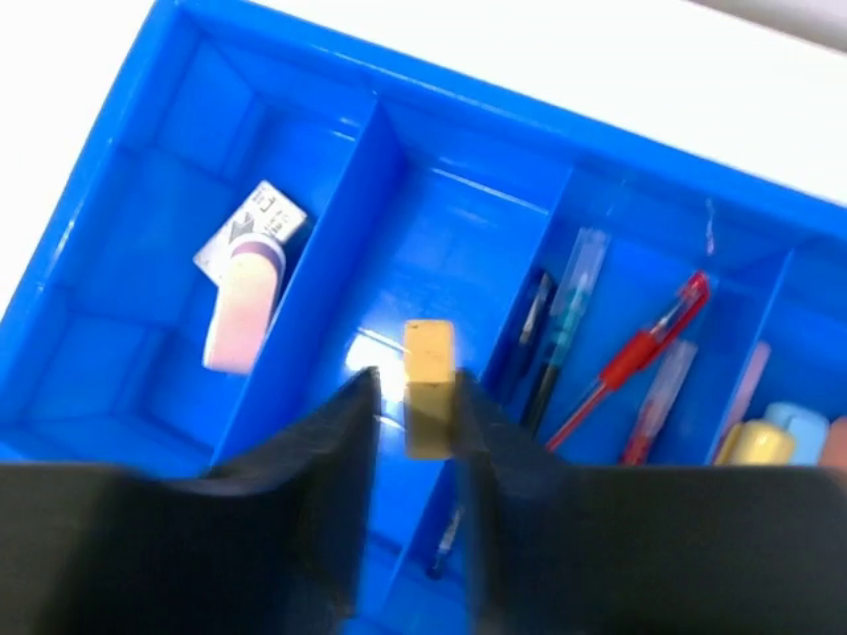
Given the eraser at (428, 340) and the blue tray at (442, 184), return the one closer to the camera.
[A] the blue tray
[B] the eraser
B
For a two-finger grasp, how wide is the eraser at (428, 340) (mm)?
12 mm
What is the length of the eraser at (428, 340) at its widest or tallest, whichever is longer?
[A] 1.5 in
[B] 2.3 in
A
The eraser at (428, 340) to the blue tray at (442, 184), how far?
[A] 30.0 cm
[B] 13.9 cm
B
